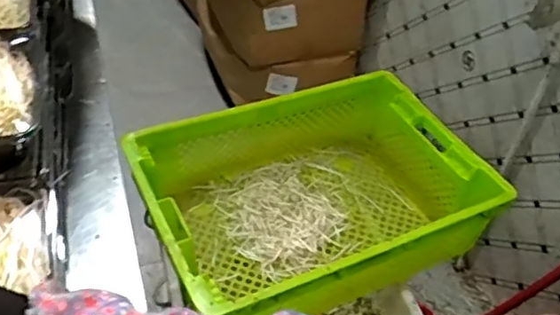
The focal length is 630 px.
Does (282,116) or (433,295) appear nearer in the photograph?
(282,116)

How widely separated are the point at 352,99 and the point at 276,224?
318mm

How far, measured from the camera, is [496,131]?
1748mm

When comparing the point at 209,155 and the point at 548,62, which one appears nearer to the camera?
the point at 209,155

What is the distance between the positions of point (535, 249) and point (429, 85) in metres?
0.577

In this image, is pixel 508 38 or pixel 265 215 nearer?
pixel 265 215

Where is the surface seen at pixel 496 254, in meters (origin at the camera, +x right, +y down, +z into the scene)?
(0.625, 0.279, 1.840)

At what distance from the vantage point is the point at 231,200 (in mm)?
1263

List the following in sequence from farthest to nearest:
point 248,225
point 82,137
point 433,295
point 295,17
point 295,17, point 433,295, point 248,225, point 82,137

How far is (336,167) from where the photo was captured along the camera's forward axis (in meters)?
1.398

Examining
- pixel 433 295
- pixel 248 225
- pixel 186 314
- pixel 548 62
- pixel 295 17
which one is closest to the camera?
pixel 186 314

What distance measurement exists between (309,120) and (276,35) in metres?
0.844

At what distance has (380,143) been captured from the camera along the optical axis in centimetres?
140.3

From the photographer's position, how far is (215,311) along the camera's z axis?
901 mm

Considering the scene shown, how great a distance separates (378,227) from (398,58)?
0.969m

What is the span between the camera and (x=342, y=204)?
1317mm

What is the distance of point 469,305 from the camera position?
188.3cm

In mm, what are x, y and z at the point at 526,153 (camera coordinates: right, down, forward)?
(642, -10, 1656)

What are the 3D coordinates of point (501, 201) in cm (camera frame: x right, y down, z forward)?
(39.0, 7.8, 111.8)

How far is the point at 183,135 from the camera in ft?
4.097

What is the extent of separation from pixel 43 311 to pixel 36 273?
145 millimetres

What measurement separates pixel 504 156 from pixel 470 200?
59.2 cm

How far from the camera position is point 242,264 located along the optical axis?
3.861 ft
